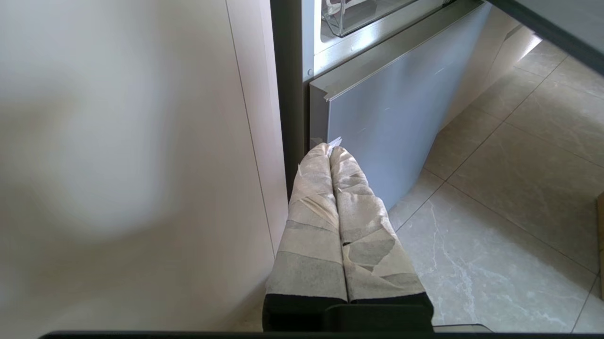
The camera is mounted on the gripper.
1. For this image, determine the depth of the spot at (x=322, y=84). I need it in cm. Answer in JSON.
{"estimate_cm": 51.6}
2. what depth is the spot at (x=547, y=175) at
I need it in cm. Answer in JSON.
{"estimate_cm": 144.7}
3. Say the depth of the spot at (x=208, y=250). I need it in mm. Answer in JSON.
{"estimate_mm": 641}
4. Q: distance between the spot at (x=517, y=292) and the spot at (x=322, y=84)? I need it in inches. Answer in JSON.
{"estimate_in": 43.2}
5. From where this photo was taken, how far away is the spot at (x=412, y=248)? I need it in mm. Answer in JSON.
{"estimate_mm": 1202}
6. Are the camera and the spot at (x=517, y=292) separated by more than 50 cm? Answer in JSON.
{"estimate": true}
